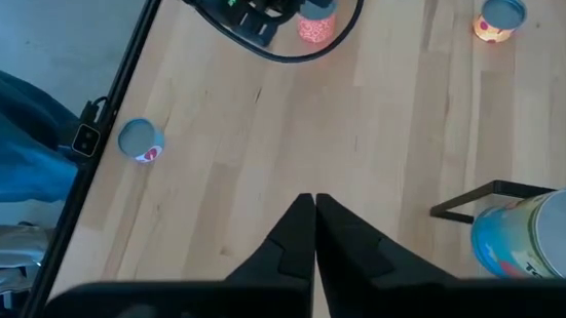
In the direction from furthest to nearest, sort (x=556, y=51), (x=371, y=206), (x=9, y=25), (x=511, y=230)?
1. (x=9, y=25)
2. (x=556, y=51)
3. (x=371, y=206)
4. (x=511, y=230)

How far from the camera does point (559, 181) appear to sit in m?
0.458

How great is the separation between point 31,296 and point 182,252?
232 mm

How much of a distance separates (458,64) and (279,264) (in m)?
0.563

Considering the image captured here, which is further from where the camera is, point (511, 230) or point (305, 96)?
point (305, 96)

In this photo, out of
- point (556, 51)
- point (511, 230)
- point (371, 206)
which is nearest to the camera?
point (511, 230)

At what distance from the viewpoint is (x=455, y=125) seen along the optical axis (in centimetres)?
49.5

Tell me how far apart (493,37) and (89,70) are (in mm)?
1646

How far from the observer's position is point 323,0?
38.4 centimetres

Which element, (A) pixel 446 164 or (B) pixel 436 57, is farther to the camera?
(B) pixel 436 57

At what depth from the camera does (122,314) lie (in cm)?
3.5

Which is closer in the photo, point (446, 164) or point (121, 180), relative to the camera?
point (446, 164)

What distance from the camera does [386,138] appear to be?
0.499 metres

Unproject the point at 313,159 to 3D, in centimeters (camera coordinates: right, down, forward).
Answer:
(4.6, 0.1, 50.1)

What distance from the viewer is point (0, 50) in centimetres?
166.3

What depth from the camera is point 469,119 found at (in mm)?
496

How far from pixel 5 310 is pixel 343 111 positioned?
1277mm

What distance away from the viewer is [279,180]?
1.630 ft

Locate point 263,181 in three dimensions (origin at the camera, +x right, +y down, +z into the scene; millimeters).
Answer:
(-29, 33, 499)

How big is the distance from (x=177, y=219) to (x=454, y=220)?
1.285 ft

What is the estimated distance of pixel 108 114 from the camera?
555mm

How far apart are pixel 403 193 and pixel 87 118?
492 mm

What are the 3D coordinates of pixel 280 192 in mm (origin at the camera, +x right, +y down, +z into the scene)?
(-3, 49, 492)
